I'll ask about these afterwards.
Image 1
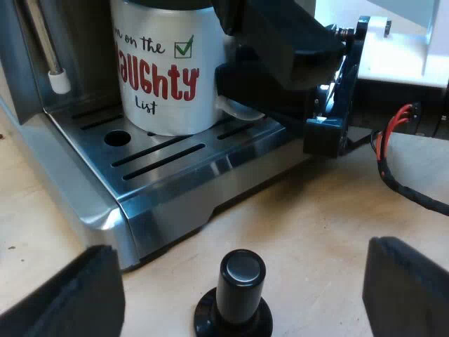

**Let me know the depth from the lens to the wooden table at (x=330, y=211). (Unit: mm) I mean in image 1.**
350 mm

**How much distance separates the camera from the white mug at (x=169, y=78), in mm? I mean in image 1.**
278 mm

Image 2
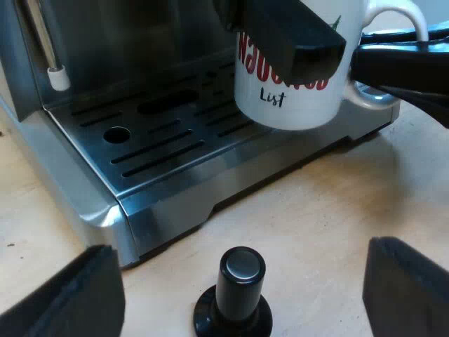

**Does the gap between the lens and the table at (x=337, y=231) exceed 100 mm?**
Yes

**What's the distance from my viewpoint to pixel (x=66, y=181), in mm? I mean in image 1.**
280 mm

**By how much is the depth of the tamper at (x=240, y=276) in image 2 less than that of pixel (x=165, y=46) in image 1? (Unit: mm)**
44 mm

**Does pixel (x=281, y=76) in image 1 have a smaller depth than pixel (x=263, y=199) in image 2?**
Yes

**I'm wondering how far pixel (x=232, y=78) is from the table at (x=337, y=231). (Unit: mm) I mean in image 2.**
159 mm

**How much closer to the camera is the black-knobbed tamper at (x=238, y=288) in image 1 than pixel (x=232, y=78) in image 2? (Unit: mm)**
158 mm

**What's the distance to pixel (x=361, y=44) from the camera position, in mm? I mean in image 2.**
274 mm

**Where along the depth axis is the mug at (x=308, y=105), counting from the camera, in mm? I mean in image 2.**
277 mm

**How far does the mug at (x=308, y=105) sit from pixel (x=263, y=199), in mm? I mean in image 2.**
100 mm

